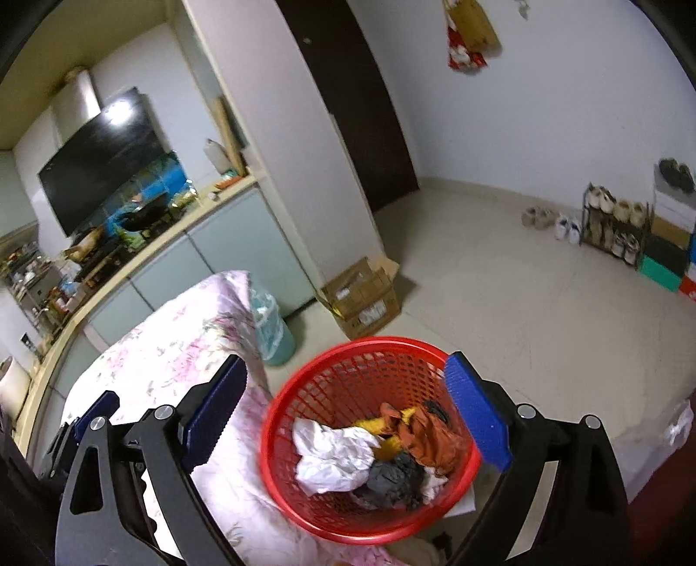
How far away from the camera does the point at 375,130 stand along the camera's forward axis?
1.873 meters

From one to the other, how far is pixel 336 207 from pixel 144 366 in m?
0.866

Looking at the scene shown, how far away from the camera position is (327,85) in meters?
1.555

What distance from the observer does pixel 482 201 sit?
1.703 m

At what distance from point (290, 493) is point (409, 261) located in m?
1.397

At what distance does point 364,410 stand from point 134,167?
1.652m

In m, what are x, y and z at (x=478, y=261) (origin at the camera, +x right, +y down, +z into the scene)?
(0.691, -0.126, 1.265)

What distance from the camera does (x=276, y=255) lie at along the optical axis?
126.5cm

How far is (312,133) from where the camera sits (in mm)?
857

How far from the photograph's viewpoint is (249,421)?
24.3cm

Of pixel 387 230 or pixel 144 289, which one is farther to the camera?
pixel 387 230

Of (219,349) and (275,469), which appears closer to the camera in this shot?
(275,469)

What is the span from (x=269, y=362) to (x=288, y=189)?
0.748 m

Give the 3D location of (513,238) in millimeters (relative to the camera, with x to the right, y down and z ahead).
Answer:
(945, -264, 1282)

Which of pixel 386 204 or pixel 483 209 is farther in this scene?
pixel 386 204

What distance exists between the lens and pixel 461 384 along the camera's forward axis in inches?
3.72

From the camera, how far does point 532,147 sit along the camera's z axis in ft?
3.799

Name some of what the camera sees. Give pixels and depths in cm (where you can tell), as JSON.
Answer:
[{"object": "orange-brown bag", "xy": [430, 440], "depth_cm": 21.5}, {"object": "pink floral tablecloth", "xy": [174, 357], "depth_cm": 35.2}, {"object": "cardboard box", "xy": [360, 300], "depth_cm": 106.3}, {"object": "red mesh basket", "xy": [300, 388]}, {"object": "shoe rack", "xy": [614, 222]}, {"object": "blue liner", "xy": [271, 331], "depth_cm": 111.2}]
